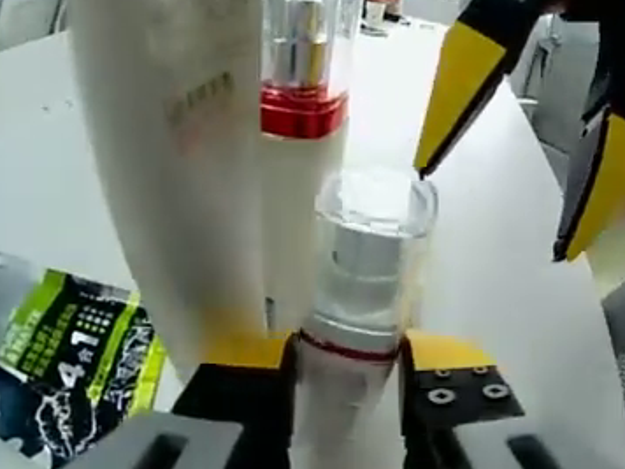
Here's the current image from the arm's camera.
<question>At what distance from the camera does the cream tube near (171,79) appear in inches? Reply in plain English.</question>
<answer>I'd say 2.2 in.</answer>
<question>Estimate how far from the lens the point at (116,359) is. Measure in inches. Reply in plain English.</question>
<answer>I'd say 6.4 in.</answer>
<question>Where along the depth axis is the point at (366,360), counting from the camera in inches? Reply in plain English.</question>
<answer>I'd estimate 3.9 in.</answer>
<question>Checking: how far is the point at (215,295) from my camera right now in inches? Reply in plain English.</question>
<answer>I'd estimate 3.7 in.</answer>
